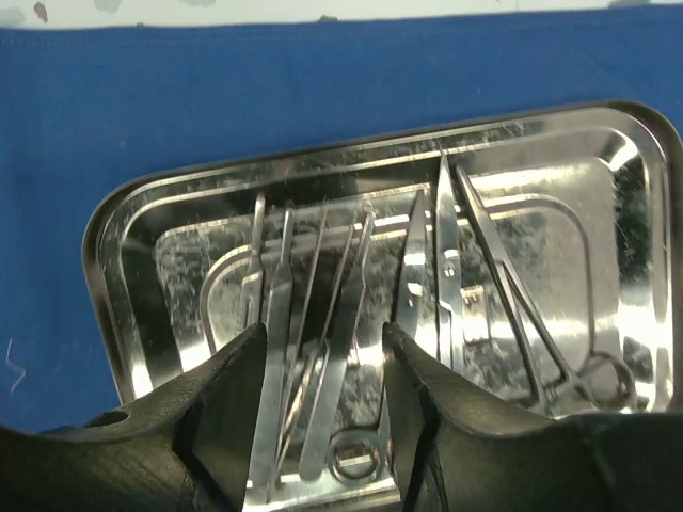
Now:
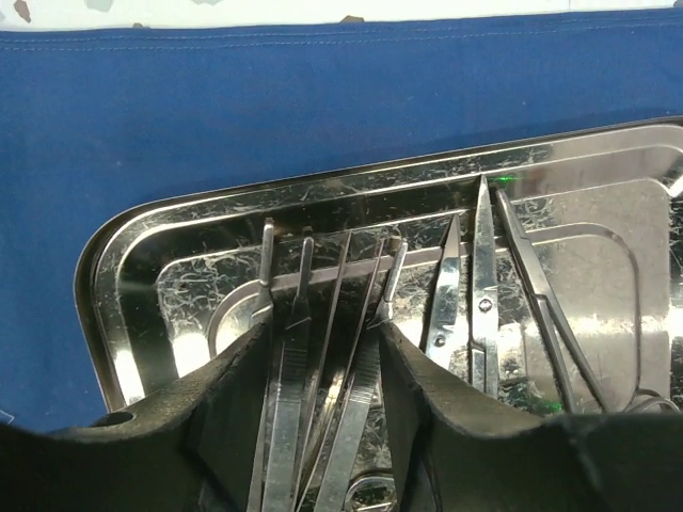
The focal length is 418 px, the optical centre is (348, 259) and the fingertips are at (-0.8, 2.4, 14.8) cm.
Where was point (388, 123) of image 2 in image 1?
[359, 107]
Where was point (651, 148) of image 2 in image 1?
[593, 130]
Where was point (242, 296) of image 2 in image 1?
[232, 261]
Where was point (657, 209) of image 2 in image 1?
[602, 184]
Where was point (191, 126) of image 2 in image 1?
[186, 109]
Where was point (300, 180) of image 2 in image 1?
[282, 157]
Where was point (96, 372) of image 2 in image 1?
[101, 332]
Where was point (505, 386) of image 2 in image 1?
[469, 346]
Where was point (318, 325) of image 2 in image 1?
[299, 288]
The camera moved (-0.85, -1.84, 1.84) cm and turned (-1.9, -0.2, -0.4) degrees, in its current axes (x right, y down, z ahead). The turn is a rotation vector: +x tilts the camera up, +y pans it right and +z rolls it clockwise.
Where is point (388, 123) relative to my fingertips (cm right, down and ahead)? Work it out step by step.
Same point in image 1: (359, 107)
Lens distortion: small
With the camera's turn undone = (359, 107) rotated by (1.9, 0.2, 0.4) degrees = (362, 91)
Parallax in y = 91 - 123 = -32 px
Pixels from centre = 91 - 259 = -168 px
Depth = (focal length × move down - pixels from centre × move ahead) / parallax = (418 × (-1.84) - (-168) × 1.84) / (-32) = (-769.12 - (-309.12)) / (-32) = -460 / (-32) = 14.4 cm
Right of the camera = (x - centre x) × depth / focal length = (388 - 348) × 14.4 / 418 = 1.4 cm
Down from the camera = (y - centre y) × depth / focal length = (123 - 259) × 14.4 / 418 = -4.7 cm
From the fingertips = (right, down, depth) - fingertips = (1.4, -4.7, 14.4) - (-0.8, 2.4, 14.8) = (2.2, -7.1, -0.4) cm
Between the fingers? no
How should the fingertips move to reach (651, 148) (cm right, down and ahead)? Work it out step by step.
Same point in image 1: (593, 130)
Lens distortion: small
With the camera's turn undone = (593, 130) rotated by (1.9, 0.2, 0.4) degrees = (599, 116)
Parallax in x = 599 - 651 = -52 px
Pixels from centre = 599 - 348 = 251 px
Depth = (focal length × move right - pixels from centre × move ahead) / parallax = (418 × (-0.85) - 251 × 1.84) / (-52) = (-355.3 - 461.84) / (-52) = -817.14 / (-52) = 15.7 cm
Right of the camera ≈ 11.6 cm
Down from the camera ≈ -4.2 cm
From the fingertips = (right, down, depth) - fingertips = (11.6, -4.2, 15.7) - (-0.8, 2.4, 14.8) = (12.4, -6.6, 0.9) cm
Between the fingers? no
